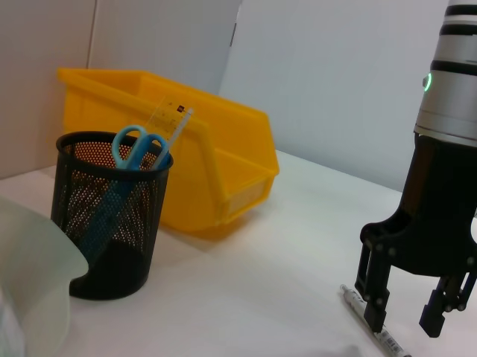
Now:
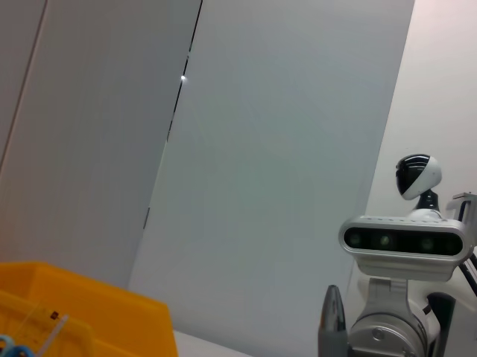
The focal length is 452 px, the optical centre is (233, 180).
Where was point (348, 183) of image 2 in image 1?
out of view
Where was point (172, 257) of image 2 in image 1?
[259, 76]
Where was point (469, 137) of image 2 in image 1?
out of view
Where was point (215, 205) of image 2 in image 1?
[306, 21]
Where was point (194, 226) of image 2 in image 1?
[282, 44]
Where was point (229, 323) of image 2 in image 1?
[314, 141]
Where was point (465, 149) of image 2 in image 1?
out of view
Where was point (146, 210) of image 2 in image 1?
[233, 26]
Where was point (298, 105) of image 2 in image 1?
out of view
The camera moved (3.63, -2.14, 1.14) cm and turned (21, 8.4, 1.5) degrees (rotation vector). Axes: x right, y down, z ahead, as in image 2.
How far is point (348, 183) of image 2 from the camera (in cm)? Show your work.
In image 1: out of view, so can't triangulate
Depth ≈ 81.7 cm
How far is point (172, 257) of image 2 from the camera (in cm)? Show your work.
In image 1: (259, 76)
Lens distortion: small
Corrected for the turn = (259, 76) rotated by (-21, -8.4, -1.5) degrees = (191, 244)
Shift in x = 191 − 172 = 19 px
Pixels from centre = 191 − 233 = -42 px
Depth = (focal length × move right − pixels from centre × move ahead) / shift = (452 × 3.63 − (-42) × 1.14) / 19 = (1640.76 − (-47.88)) / 19 = 1688.64 / 19 = 88.9 cm
